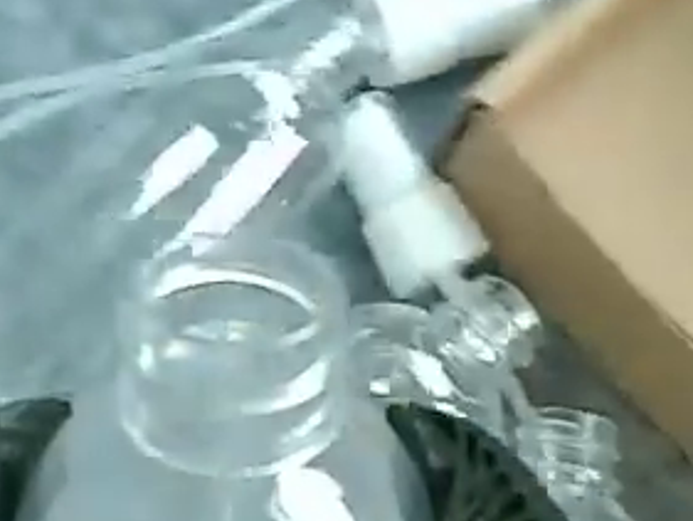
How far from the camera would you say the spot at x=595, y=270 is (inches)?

8.6 in.

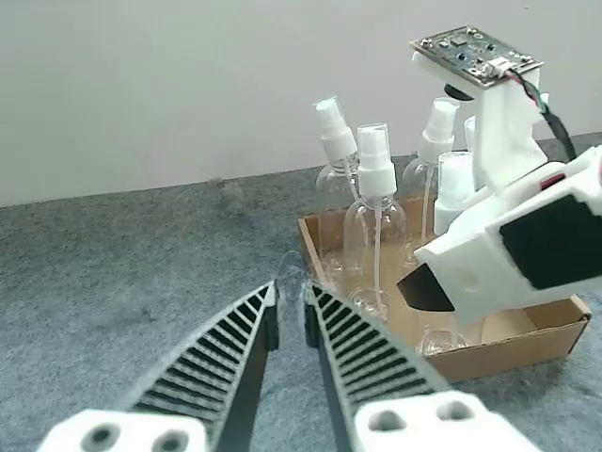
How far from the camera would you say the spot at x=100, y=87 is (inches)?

16.6 in.

